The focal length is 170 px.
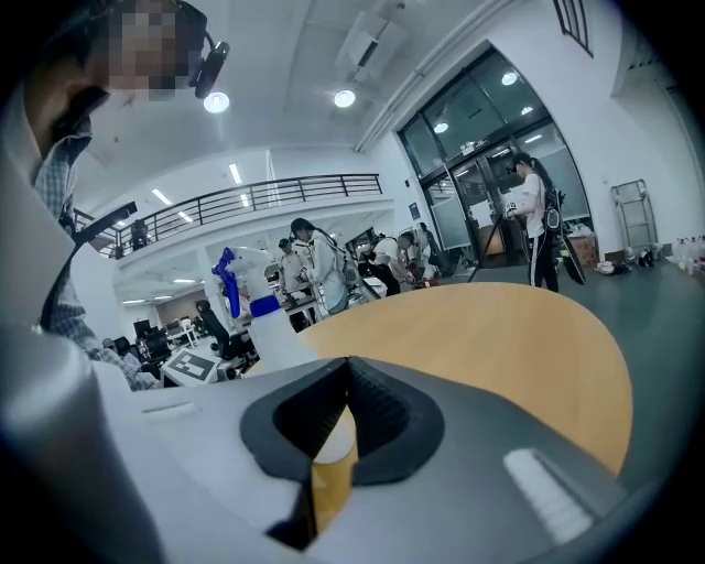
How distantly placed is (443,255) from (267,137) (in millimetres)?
4907

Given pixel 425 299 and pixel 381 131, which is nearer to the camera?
pixel 425 299

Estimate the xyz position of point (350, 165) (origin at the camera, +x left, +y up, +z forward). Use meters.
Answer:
(0.071, 2.928, 3.844)

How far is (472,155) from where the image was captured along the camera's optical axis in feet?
7.71

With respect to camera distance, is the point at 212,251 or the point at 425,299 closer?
the point at 425,299

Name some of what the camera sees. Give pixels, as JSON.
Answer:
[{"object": "bottle", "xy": [262, 325]}]

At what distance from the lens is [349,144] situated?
12.363 ft

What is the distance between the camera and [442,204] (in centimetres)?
338.6

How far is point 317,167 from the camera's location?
351.8cm

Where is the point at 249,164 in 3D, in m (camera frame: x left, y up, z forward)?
(2.447, 2.677, 3.087)

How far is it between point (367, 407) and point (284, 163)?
4.46 metres

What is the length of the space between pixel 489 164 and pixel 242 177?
5.20 m

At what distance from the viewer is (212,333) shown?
71.55 inches

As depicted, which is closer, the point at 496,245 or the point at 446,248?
the point at 496,245

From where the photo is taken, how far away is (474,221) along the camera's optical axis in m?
2.90

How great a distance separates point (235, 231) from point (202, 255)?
0.85m

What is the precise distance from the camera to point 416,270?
385.4cm

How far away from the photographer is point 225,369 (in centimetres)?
18.4
